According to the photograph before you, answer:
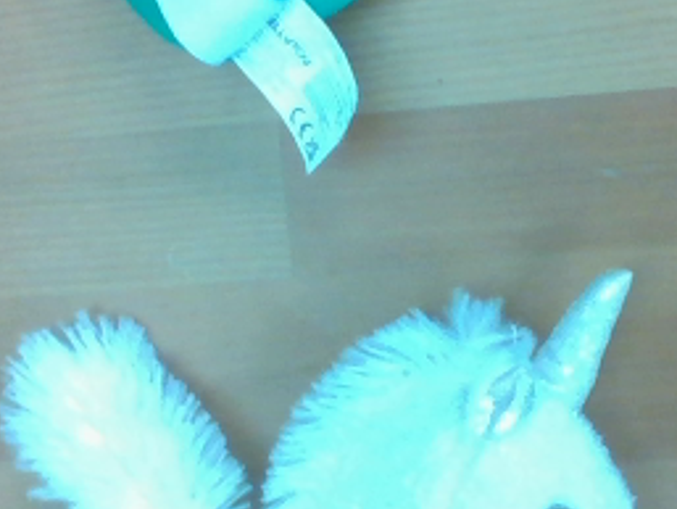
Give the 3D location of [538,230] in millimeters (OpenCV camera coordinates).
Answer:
(63, -7, 496)

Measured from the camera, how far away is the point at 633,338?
49.3 cm

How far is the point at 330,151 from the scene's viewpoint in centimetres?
50.3

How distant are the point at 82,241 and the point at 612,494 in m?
0.18

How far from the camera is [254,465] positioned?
1.649 feet

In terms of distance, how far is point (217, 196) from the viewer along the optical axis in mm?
505

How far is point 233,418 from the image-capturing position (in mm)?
502

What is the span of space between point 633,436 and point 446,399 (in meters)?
0.07

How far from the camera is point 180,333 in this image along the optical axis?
0.50 metres

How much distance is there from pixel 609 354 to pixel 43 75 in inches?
7.83

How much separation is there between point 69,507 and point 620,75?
0.22 meters

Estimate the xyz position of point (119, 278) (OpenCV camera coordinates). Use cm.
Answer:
(-6.9, 0.7, 50.6)

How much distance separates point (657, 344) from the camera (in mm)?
492

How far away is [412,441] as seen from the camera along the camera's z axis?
0.47 meters

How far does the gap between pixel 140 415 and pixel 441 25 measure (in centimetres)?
15.2

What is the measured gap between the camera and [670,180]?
1.617 feet

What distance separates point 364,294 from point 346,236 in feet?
0.06

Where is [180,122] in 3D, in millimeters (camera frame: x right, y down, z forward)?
(-50, -42, 506)
